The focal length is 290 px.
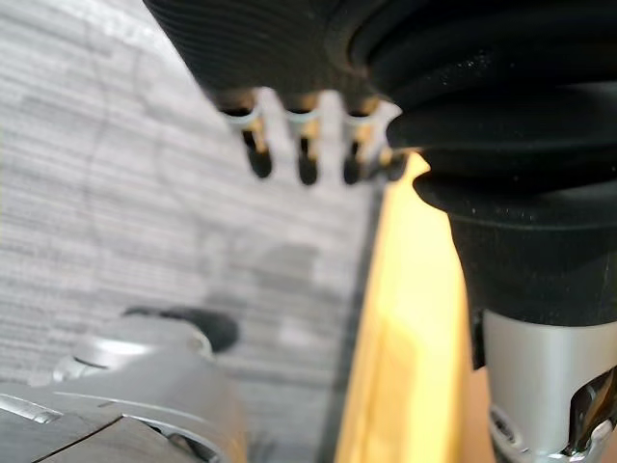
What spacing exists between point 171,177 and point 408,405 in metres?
0.548

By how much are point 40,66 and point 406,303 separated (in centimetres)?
74.0

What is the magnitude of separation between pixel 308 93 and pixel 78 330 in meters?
0.554

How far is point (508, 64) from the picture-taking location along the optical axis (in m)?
0.045

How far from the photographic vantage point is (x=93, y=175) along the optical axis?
0.498 m

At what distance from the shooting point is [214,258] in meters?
0.539

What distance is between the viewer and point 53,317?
0.448 meters

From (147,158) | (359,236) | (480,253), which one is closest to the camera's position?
(480,253)

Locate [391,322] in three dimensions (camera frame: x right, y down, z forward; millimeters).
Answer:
(112, 124, 437)

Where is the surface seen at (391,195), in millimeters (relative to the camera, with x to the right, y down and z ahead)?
(132, -79, 513)

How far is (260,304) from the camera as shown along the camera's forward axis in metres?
0.554

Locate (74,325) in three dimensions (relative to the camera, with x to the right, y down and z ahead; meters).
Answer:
(-0.381, 0.134, 0.455)

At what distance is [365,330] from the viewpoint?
459mm

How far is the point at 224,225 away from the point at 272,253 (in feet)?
0.349

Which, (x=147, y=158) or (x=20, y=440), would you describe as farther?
(x=147, y=158)

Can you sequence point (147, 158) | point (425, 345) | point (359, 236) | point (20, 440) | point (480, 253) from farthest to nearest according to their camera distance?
point (359, 236)
point (147, 158)
point (425, 345)
point (20, 440)
point (480, 253)

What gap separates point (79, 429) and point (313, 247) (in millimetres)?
504

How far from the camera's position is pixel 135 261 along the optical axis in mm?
497

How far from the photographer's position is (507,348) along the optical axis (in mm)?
65

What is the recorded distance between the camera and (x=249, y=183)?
58.6 centimetres

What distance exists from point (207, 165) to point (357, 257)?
360 millimetres

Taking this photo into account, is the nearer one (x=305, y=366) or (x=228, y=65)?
(x=228, y=65)
